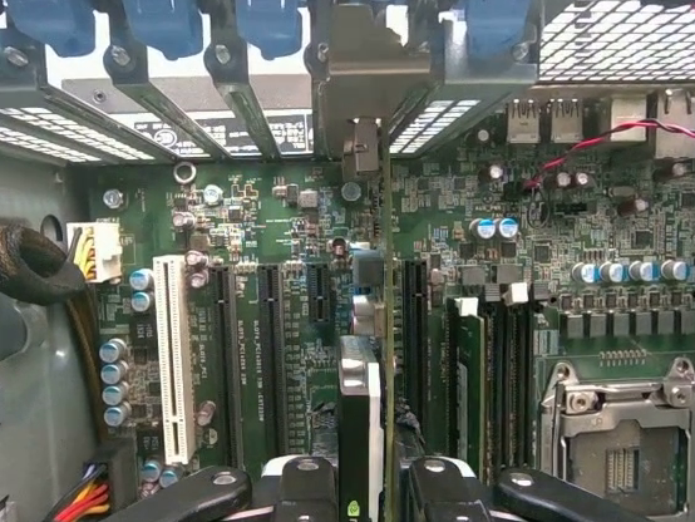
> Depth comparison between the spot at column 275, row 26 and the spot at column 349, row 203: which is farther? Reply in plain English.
The spot at column 349, row 203 is deeper.
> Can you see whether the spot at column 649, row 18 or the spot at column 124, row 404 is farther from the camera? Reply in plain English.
It's the spot at column 124, row 404.
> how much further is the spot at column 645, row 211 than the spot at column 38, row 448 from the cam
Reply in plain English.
It's 0.045 metres farther away.
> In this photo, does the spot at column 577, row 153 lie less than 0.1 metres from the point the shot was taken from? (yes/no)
no
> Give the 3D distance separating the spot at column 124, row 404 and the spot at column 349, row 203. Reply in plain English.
Just about 0.129 metres.
